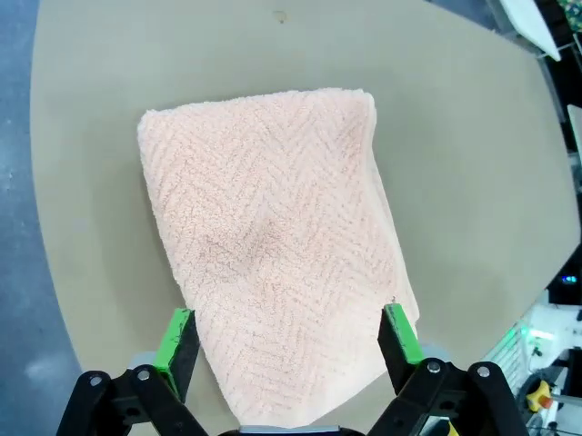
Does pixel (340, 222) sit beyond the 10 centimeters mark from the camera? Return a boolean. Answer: true
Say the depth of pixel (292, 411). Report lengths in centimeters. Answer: Somewhere near 22.0 centimeters.
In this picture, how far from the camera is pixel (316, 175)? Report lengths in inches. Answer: The depth is 10.0 inches.
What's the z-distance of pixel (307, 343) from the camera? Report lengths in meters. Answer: Estimated at 0.233 meters.
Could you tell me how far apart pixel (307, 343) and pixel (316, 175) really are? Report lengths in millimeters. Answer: Estimated: 128 millimeters.
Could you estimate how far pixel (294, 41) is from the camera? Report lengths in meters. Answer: The camera is 0.321 meters from pixel (294, 41).
